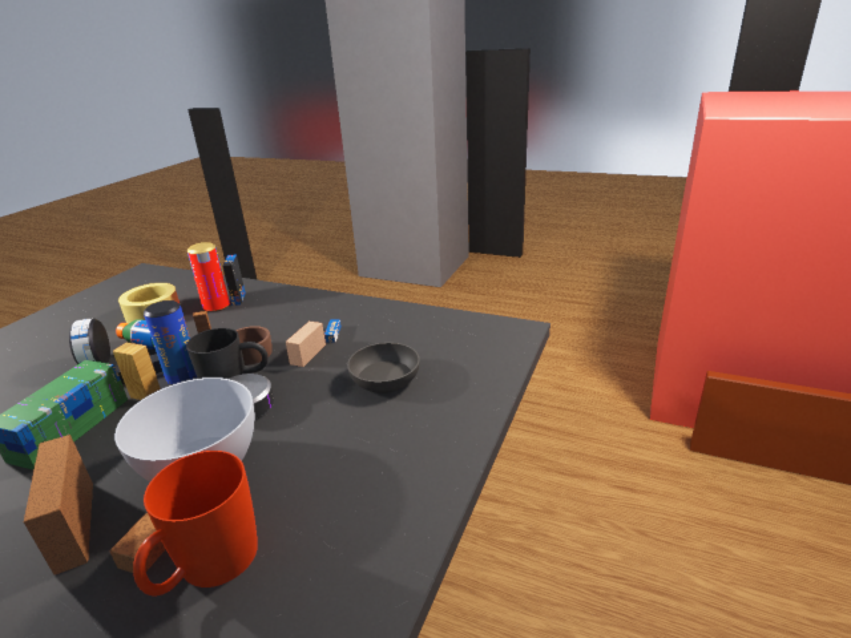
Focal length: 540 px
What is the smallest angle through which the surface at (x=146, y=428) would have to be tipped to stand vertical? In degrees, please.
17°
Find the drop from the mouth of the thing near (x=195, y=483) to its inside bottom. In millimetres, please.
103 millimeters
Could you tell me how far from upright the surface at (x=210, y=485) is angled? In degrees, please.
4°
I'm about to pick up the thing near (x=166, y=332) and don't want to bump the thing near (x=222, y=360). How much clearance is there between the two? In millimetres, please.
9 millimeters
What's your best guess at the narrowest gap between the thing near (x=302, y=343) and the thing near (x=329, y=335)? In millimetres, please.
8 millimeters
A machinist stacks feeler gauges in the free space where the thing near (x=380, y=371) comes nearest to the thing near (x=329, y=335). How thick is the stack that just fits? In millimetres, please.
100 millimeters
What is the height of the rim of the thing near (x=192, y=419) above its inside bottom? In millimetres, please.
78 millimeters
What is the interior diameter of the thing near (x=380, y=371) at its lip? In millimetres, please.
108 millimeters
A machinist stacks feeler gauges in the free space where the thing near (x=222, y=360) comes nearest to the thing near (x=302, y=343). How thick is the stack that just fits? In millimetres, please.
41 millimeters
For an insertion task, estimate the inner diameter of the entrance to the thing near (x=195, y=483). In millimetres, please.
92 millimeters
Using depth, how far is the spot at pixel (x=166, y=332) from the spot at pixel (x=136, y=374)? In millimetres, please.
76 millimeters
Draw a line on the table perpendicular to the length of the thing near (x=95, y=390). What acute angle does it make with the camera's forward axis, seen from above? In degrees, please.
72°
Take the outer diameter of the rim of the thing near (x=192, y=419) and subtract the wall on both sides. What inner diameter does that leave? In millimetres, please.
155 millimeters
